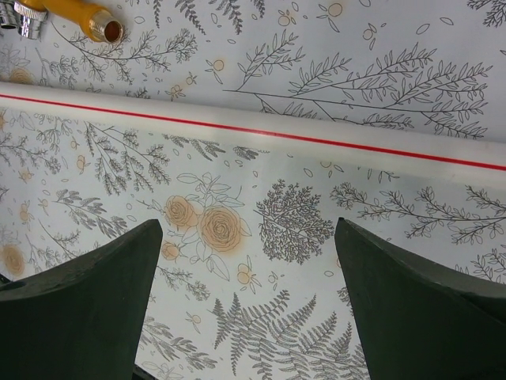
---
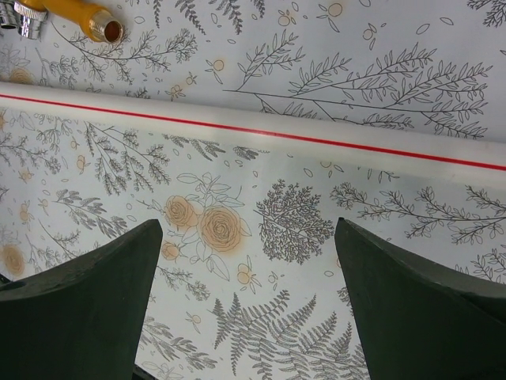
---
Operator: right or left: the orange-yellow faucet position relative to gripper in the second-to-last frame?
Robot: left
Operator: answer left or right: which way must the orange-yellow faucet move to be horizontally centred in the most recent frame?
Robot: right
